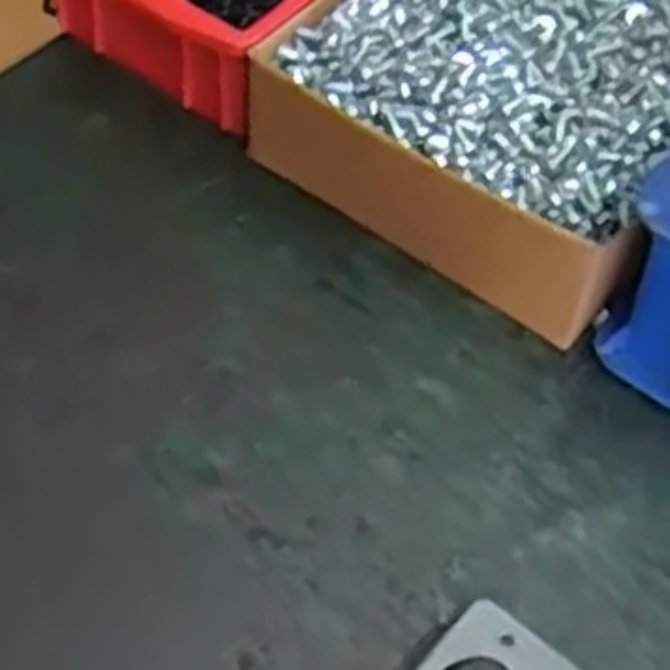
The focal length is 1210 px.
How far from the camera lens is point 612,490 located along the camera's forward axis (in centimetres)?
42.5

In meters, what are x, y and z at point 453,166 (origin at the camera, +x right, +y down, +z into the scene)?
(0.042, -0.061, 0.439)

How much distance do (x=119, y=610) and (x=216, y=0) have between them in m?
0.261

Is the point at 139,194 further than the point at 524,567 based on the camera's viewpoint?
Yes

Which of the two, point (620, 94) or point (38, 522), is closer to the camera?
point (38, 522)

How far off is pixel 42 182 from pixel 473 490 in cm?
21.8

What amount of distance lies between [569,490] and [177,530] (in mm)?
134

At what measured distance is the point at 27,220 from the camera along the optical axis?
48.2cm

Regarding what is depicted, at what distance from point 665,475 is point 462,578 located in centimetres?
8.3

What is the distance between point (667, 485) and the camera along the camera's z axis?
1.404 feet

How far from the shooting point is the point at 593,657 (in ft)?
1.267

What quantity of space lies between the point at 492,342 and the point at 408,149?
0.263ft

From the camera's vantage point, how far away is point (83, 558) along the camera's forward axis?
0.398 metres

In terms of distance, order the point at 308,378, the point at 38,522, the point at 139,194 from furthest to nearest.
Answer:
the point at 139,194 → the point at 308,378 → the point at 38,522

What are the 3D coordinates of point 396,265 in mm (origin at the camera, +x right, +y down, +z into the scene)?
(24, -28, 483)

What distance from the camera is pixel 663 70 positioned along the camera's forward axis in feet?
1.542

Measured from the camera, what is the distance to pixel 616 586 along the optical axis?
0.403m

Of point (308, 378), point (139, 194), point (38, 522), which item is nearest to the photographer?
point (38, 522)

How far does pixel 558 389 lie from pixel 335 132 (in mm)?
128

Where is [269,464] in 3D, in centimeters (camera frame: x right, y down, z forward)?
(-2.3, 4.5, 42.4)

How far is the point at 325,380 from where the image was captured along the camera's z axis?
444mm

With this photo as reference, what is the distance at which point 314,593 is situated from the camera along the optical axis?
0.399 metres

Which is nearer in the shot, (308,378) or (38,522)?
(38,522)
